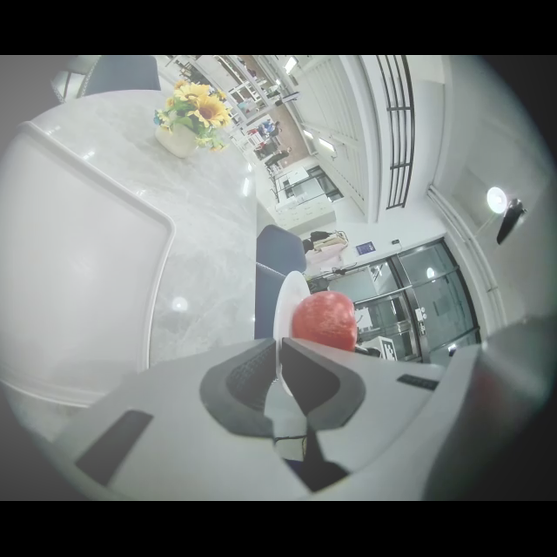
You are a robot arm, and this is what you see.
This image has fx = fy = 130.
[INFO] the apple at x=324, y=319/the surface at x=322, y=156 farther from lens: surface at x=322, y=156
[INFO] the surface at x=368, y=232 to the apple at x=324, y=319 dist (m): 3.79
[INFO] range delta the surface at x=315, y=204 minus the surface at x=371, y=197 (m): 1.12
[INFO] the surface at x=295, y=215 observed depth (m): 3.69
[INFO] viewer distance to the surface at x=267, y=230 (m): 0.81
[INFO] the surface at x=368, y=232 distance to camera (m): 2.90
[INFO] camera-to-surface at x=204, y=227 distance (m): 0.26
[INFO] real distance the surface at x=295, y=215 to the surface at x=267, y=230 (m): 3.30
